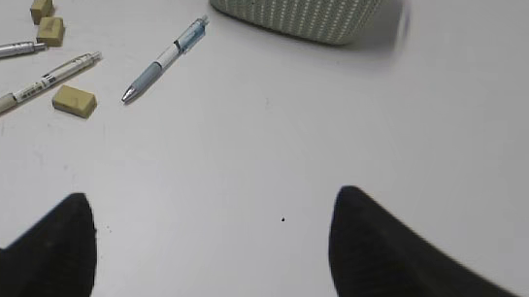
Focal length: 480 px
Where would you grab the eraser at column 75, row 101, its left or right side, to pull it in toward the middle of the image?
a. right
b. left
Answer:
a.
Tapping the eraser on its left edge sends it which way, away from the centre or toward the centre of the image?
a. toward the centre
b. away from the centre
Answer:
a.
